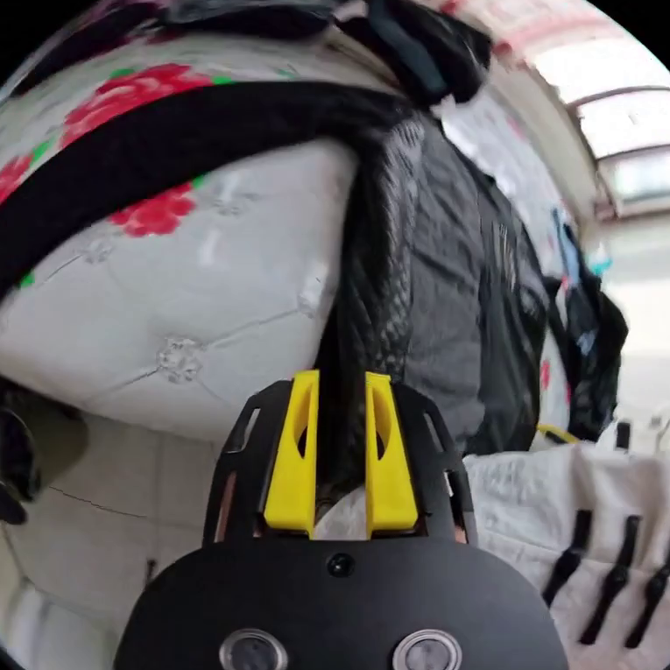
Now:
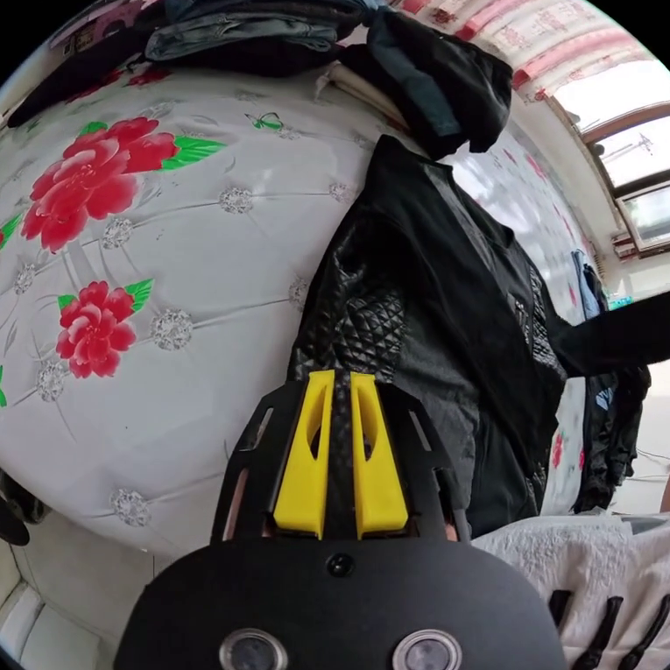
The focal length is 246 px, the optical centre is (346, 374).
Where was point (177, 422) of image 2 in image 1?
[278, 326]
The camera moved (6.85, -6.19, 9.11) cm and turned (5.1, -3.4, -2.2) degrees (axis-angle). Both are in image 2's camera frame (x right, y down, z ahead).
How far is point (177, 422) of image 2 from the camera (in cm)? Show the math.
Match in image 1: (278, 326)
Lens distortion: too large to triangulate
Depth by eye ≈ 14.7 cm
